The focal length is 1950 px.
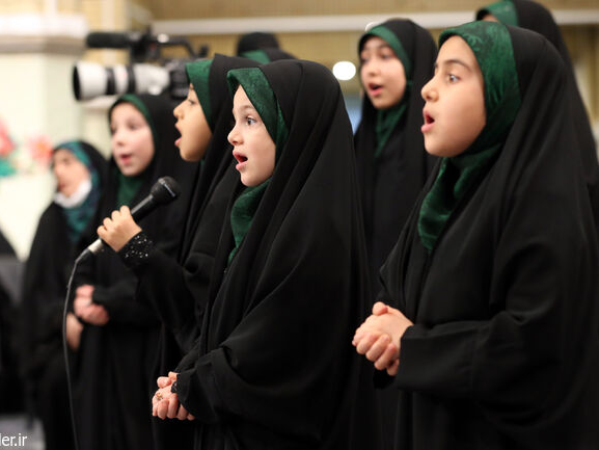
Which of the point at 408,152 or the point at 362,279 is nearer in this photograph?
the point at 362,279

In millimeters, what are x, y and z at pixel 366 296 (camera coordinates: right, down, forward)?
(142, 150, 4086)

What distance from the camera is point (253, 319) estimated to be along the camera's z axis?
3830 millimetres

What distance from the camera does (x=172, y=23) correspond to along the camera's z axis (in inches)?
800

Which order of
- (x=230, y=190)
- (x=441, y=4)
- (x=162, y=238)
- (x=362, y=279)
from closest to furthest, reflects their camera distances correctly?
(x=362, y=279)
(x=230, y=190)
(x=162, y=238)
(x=441, y=4)

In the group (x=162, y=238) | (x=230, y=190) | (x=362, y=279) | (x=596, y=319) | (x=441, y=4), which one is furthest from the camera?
(x=441, y=4)

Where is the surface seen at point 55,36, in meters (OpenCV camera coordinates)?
(-1.84, -1.42, 14.71)

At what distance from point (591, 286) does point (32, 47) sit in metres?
11.8

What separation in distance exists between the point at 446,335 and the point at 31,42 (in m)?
11.7

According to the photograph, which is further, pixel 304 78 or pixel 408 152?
pixel 408 152

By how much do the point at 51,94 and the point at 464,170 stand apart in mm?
11460

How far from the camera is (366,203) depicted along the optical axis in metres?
6.20

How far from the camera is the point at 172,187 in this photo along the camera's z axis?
4739 millimetres

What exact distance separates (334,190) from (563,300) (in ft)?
3.12

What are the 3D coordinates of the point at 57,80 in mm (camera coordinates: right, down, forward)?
(-1835, -1094, 14769)

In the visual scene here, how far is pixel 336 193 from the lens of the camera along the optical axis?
3.95 m

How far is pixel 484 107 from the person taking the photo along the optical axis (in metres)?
3.38

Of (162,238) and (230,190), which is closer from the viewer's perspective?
(230,190)

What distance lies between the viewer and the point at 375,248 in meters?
6.00

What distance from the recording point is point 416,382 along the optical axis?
3238 millimetres

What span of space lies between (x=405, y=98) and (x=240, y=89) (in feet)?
7.38

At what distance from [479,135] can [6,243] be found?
8.57 meters

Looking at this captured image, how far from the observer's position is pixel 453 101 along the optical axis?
3.39 metres
